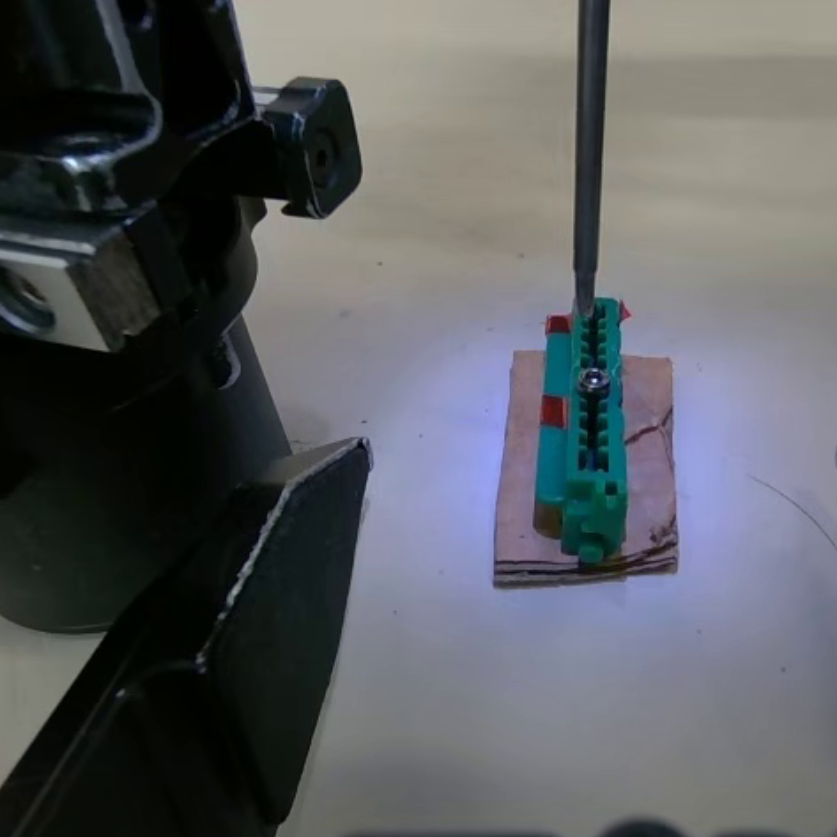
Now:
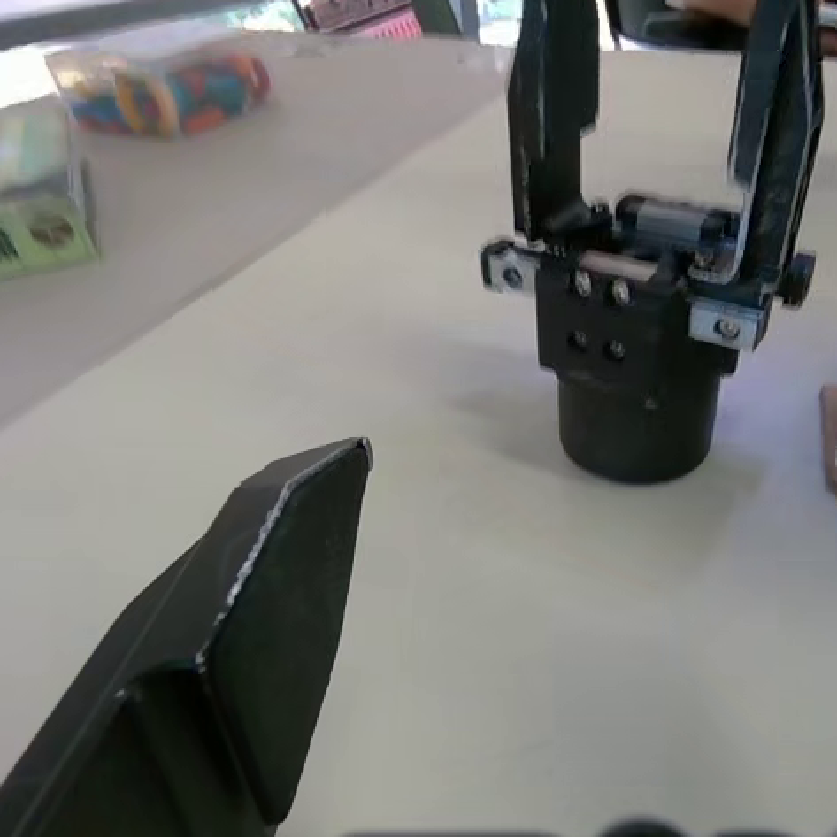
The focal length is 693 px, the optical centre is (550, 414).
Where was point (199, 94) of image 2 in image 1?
out of view
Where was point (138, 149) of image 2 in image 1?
out of view
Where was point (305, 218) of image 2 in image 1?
out of view
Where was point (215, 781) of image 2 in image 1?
on the gripper
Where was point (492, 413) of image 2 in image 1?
out of view
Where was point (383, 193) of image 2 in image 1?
out of view
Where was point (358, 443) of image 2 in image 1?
on the gripper
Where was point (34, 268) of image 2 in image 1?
out of view
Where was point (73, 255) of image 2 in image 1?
out of view
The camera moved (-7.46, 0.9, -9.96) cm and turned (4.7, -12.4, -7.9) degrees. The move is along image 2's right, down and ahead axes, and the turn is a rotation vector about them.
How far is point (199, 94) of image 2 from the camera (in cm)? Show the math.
Same point in image 1: out of view, so can't triangulate
Depth ≈ 45.6 cm
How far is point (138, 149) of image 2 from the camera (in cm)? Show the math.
Same point in image 1: out of view, so can't triangulate
Depth ≈ 48.5 cm
